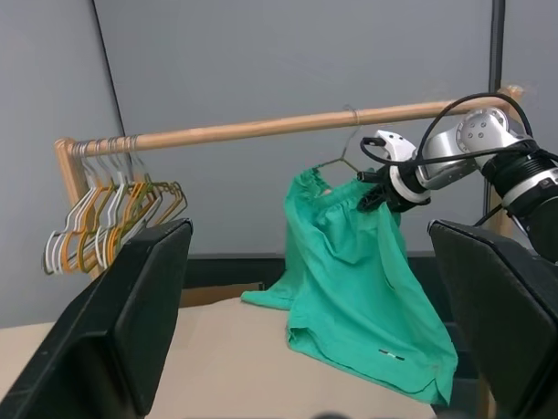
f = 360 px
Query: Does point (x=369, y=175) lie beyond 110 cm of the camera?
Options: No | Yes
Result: No
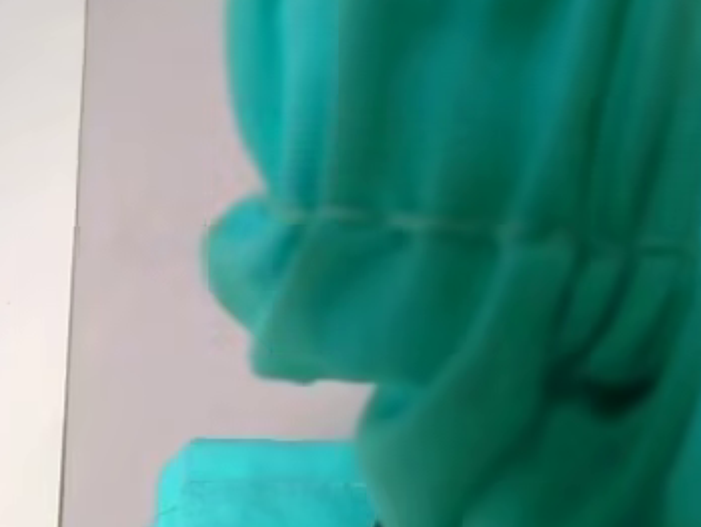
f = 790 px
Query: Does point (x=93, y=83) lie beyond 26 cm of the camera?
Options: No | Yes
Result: Yes
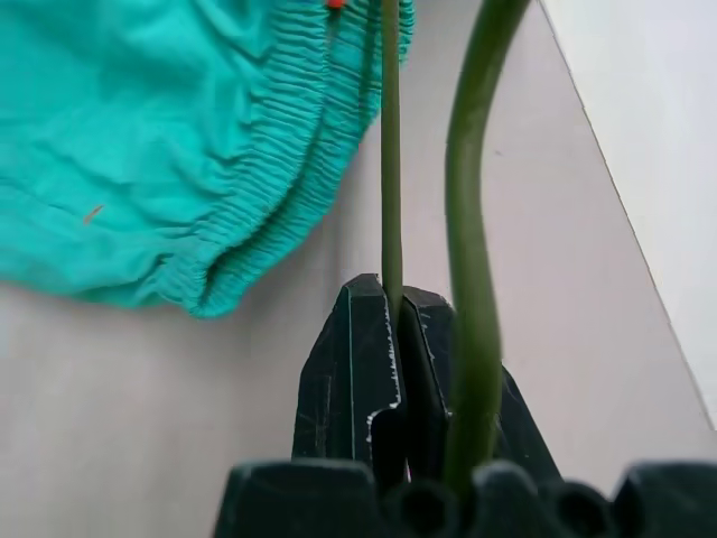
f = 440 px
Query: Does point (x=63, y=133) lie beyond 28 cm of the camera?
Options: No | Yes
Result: No
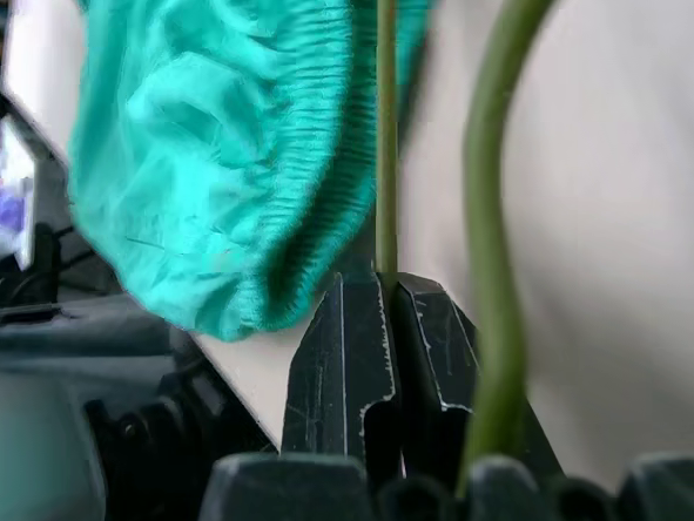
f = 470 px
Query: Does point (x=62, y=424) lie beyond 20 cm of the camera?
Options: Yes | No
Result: Yes
